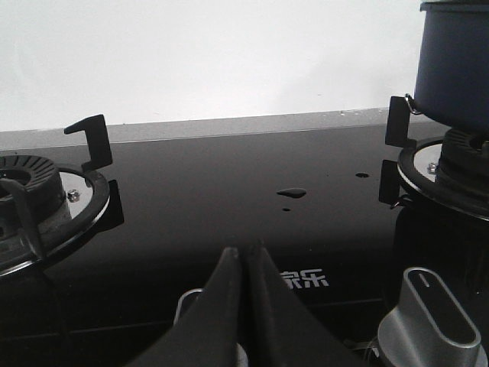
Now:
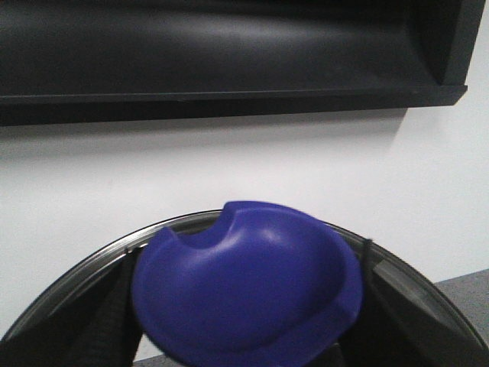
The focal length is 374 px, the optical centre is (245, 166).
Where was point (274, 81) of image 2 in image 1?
out of view
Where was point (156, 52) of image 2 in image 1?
out of view
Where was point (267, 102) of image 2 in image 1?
out of view
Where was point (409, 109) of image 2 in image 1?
out of view
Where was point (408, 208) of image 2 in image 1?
out of view
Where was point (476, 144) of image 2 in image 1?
out of view
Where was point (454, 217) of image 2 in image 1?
out of view
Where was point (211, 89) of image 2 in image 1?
out of view
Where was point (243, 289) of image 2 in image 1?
out of view
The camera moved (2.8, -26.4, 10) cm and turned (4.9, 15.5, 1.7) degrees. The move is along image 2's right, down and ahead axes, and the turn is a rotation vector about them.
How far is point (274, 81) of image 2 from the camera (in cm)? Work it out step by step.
In image 1: out of view, so can't triangulate
Depth ≈ 36.6 cm
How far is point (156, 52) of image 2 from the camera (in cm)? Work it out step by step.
In image 1: out of view, so can't triangulate
Depth ≈ 32.8 cm
